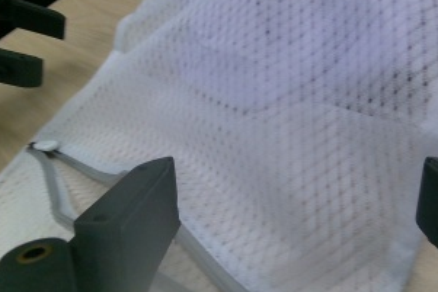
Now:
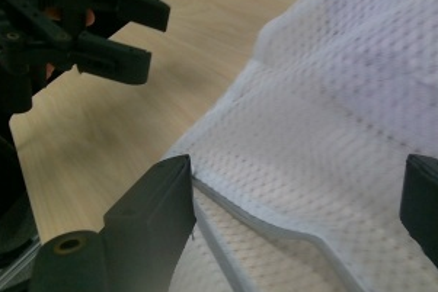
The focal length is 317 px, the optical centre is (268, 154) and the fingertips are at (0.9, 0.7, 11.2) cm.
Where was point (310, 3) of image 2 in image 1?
out of view
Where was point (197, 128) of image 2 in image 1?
[65, 112]
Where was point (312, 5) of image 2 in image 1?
[156, 0]
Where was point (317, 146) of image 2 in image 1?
[161, 113]
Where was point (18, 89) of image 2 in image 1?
out of view
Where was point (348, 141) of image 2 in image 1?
[183, 106]
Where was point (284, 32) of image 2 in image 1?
[136, 25]
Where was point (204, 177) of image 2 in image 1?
[66, 150]
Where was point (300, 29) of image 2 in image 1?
[148, 21]
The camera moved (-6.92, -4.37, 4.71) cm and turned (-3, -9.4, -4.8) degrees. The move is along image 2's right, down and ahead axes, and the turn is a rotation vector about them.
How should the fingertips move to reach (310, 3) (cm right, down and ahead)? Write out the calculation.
In image 1: out of view, so can't triangulate
Depth by eye ≈ 22.2 cm
Right of the camera = (x − centre x) × depth / focal length = (310 − 268) × 22.2 / 317 = 2.9 cm
Down from the camera = (y − centre y) × depth / focal length = (3 − 154) × 22.2 / 317 = -10.6 cm
From the fingertips = (right, down, depth) − fingertips = (2.9, -10.6, 22.2) − (0.9, 0.7, 11.2) = (2.0, -11.3, 11.0) cm
Between the fingers? no
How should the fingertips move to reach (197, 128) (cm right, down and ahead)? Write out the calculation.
In image 1: (65, 112)
Lens distortion: small
Without the rotation = (65, 112) rotated by (3, 9.4, 4.8) degrees = (135, 86)
Parallax in x = 135 − 197 = -62 px
Pixels from centre = 135 − 268 = -133 px
Depth = (focal length × move right − pixels from centre × move ahead) / parallax = (317 × (-6.92) − (-133) × 4.71) / (-62) = (-2193.64 − (-626.43)) / (-62) = -1567.21 / (-62) = 25.3 cm
Right of the camera = (x − centre x) × depth / focal length = (197 − 268) × 25.3 / 317 = -5.7 cm
Down from the camera = (y − centre y) × depth / focal length = (128 − 154) × 25.3 / 317 = -2.1 cm
From the fingertips = (right, down, depth) − fingertips = (-5.7, -2.1, 25.3) − (0.9, 0.7, 11.2) = (-6.6, -2.8, 14.1) cm
Between the fingers? no
